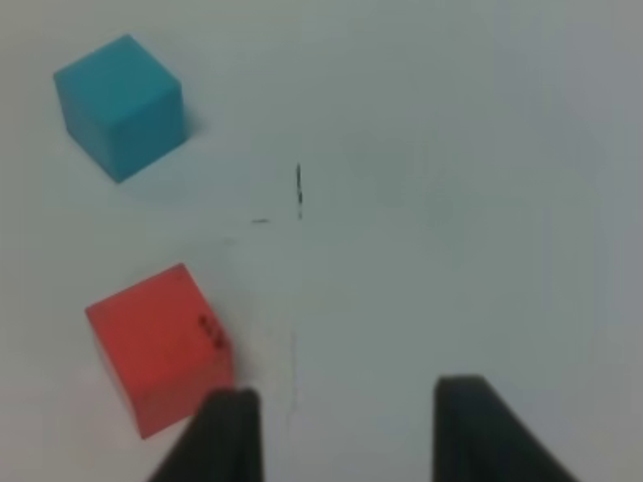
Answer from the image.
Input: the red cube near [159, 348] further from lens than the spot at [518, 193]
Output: No.
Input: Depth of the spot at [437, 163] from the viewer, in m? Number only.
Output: 0.459
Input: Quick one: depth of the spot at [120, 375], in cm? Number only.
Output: 34.7
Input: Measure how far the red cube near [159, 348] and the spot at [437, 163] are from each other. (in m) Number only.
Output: 0.170
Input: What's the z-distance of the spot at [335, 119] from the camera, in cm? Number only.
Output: 47.1
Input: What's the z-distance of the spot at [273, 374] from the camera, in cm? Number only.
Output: 39.3
